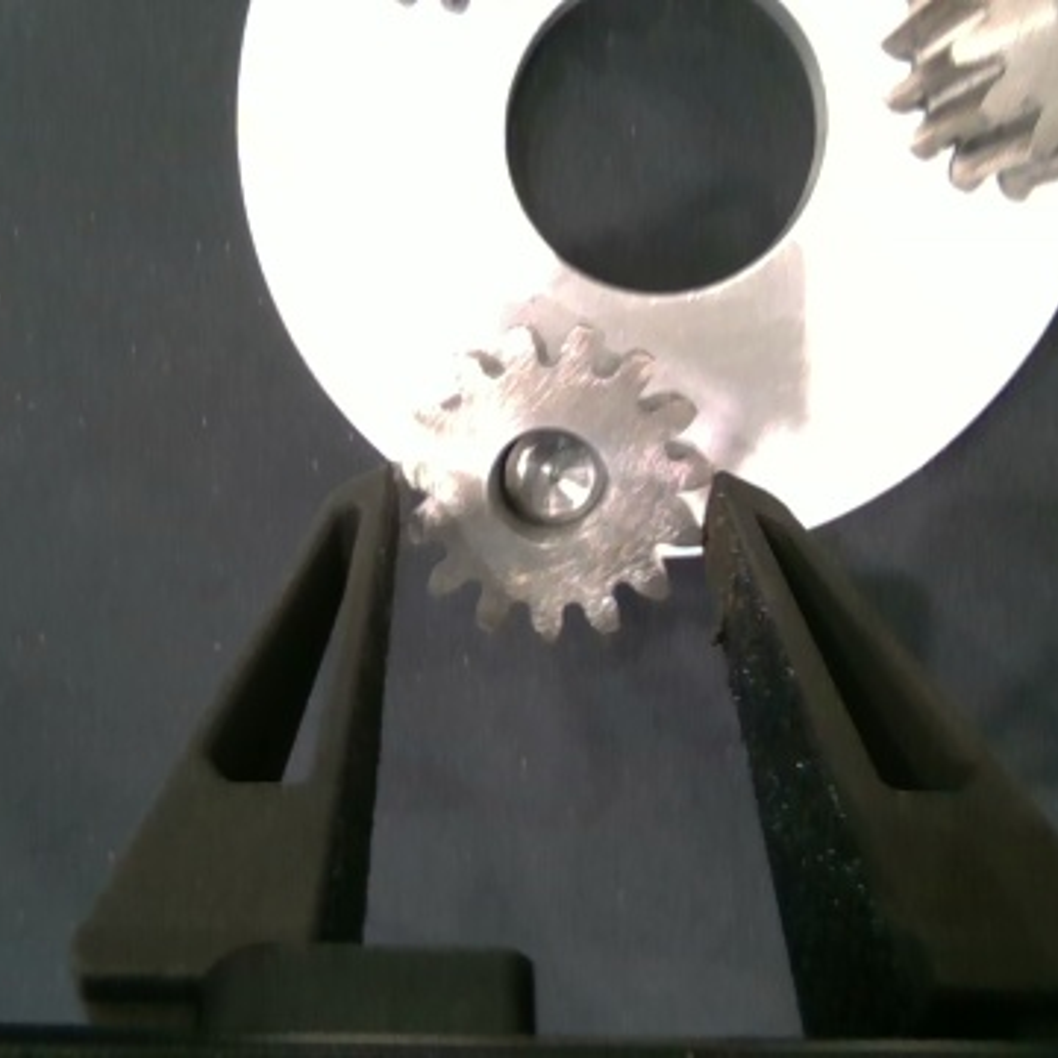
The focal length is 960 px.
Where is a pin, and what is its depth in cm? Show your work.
Location: (553, 468)
Edge pixels: (498, 479), (606, 479)
Apparent span = 606 - 498 = 108 px
Actual span ≈ 1.4 cm
Distance = focal length * actual span / apparent span = 960 * 1.4 / 108 = 12.4 cm
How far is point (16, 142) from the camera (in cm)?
16.3
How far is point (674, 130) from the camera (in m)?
0.155
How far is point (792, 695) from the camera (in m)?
0.091
